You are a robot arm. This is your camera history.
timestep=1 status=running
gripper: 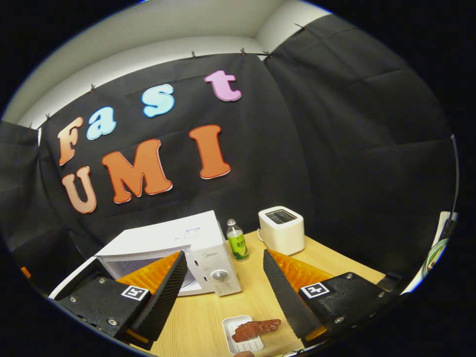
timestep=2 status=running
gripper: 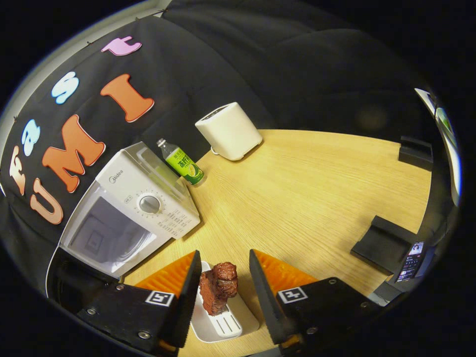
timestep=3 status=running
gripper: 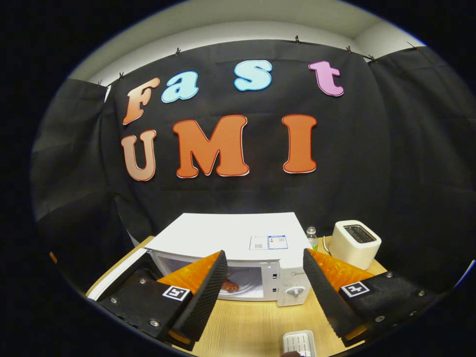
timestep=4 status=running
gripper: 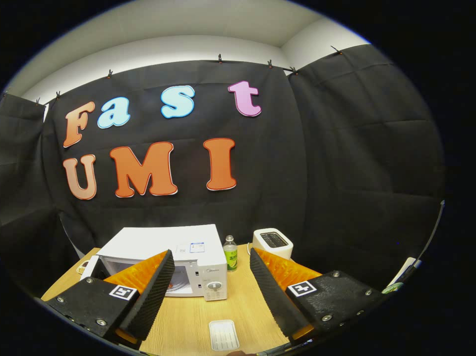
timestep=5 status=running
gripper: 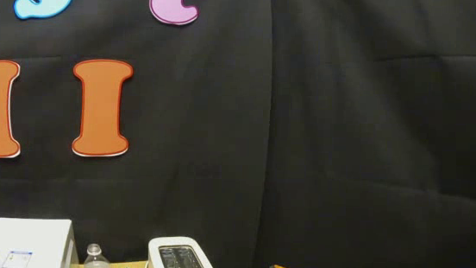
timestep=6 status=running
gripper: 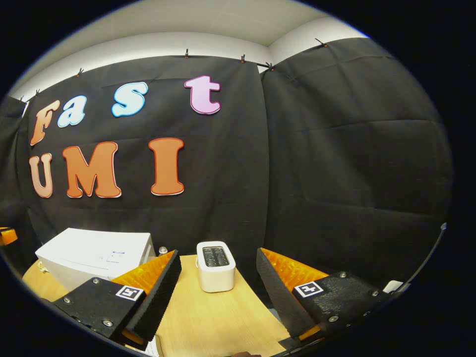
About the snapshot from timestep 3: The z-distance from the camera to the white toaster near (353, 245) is 14 in.
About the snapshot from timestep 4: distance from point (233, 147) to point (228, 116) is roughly 8 in
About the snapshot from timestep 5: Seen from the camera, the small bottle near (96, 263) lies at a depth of 18 in.
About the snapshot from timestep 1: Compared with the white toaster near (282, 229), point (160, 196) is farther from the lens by 9 in.
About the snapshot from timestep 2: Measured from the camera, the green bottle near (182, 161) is 17 in away.
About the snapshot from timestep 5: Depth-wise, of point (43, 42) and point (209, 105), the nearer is point (43, 42).
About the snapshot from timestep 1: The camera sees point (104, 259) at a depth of 11 in.
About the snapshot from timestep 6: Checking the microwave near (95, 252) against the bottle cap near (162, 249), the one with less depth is the microwave.
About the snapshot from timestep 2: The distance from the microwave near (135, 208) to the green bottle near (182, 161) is 9 in.
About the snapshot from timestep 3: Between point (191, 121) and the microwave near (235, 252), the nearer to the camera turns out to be the microwave near (235, 252).
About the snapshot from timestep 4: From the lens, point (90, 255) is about 21 in away.
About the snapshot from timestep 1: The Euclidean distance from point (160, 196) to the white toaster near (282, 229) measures 24 in.
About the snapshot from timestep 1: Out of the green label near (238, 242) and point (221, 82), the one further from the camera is point (221, 82).
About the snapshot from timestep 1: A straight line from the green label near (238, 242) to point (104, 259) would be 18 in long.
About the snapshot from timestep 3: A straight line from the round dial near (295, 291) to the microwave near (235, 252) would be 7 in long.
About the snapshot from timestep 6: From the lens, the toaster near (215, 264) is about 19 in away.
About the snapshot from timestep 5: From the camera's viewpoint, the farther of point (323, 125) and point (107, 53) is point (323, 125).
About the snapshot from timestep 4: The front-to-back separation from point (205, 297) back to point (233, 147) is 18 in.
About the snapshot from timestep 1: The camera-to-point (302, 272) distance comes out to 4 in.
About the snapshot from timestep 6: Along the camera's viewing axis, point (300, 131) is 30 in out.
